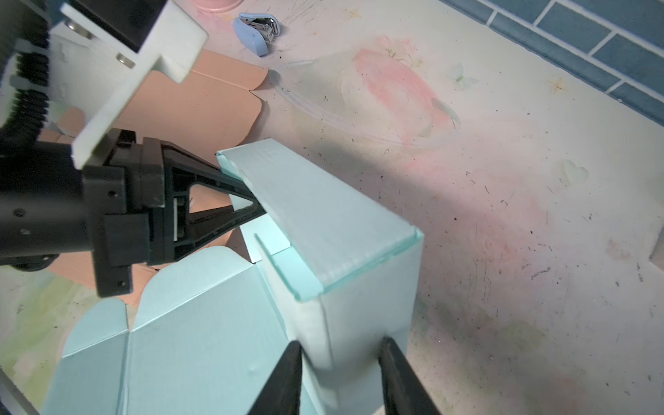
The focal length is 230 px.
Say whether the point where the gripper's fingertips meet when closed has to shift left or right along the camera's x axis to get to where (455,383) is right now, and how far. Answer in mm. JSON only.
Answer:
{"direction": "right", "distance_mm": 122}

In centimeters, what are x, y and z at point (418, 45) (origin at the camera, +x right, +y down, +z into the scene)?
(12.6, -25.1, 36.6)

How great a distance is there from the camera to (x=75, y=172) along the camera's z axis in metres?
0.116

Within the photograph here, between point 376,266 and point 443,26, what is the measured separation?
1.510 feet

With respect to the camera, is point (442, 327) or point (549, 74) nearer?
point (442, 327)

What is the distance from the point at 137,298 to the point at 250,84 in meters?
0.280

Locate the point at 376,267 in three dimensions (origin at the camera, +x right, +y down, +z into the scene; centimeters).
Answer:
(1.2, 1.5, 7.5)

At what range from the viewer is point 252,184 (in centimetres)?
12.2

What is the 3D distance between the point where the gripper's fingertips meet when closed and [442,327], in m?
0.208

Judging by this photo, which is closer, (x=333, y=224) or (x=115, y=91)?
(x=333, y=224)

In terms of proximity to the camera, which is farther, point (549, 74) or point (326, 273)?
point (549, 74)

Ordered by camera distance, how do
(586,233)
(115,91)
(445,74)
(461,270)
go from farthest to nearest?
1. (445,74)
2. (586,233)
3. (461,270)
4. (115,91)

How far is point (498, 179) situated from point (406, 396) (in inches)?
12.77

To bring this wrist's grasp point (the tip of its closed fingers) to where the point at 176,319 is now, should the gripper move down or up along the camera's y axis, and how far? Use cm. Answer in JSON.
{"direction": "down", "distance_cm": 3.9}

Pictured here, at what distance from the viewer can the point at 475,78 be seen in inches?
13.94

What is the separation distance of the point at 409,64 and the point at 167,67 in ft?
1.105

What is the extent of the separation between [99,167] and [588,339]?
44.0 cm

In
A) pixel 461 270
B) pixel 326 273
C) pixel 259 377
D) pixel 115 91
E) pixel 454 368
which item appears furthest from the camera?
pixel 461 270

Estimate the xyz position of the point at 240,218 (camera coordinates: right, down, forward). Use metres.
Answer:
(-0.077, 0.001, 0.184)

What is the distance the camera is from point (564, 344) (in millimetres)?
257

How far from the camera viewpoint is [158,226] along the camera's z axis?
13.9 cm

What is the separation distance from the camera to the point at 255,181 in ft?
0.410

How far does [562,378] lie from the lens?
24.8 centimetres

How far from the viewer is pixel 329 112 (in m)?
0.325

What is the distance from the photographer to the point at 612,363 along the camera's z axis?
0.254m

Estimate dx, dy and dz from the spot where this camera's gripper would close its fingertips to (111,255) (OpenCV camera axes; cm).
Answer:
(-10.8, -3.3, 1.9)

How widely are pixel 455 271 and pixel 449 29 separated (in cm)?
36.3
